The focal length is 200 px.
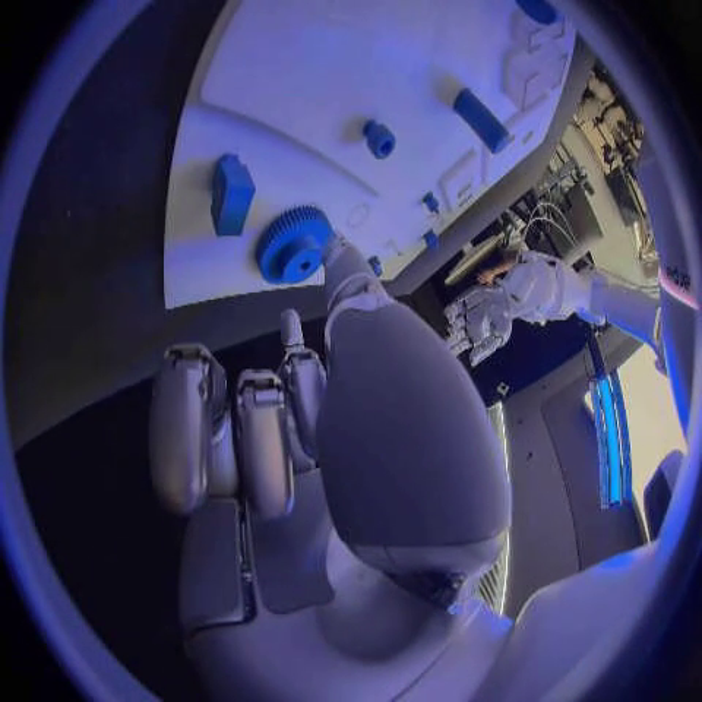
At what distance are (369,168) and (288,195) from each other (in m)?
0.059

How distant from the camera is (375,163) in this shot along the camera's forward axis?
0.112 meters

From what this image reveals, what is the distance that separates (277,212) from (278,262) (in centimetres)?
2.9

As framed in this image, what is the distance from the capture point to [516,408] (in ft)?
5.979

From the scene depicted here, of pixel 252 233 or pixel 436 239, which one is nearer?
pixel 252 233

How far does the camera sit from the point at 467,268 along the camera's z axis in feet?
4.643

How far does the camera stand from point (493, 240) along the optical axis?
1.165m

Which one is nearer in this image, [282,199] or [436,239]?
[282,199]

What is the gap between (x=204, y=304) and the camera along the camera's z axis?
144 mm

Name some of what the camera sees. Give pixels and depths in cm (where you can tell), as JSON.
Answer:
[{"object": "blue block", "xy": [233, 195], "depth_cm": 6.1}, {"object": "gear", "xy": [296, 243], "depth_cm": 12.3}, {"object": "blue bar", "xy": [480, 120]}]

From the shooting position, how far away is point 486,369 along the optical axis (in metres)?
2.156

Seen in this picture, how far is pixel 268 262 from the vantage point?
125 mm

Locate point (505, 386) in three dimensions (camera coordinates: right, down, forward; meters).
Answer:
(2.106, 0.382, 2.066)

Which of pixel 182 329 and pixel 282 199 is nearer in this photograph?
pixel 282 199

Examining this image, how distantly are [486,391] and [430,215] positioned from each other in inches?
104.34

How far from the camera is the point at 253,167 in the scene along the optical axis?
75 millimetres

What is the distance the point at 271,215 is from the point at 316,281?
11.8 cm

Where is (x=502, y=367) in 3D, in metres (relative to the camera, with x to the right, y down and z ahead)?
(2.045, 0.180, 2.075)
